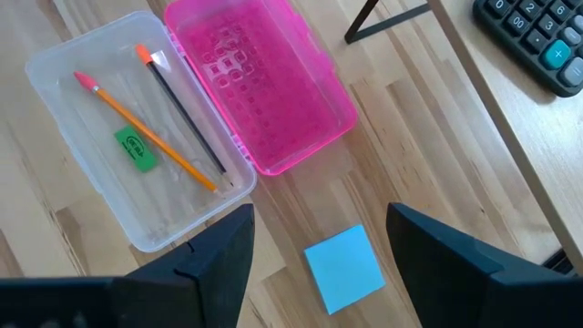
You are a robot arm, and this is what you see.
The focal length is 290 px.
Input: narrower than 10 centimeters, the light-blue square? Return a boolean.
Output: true
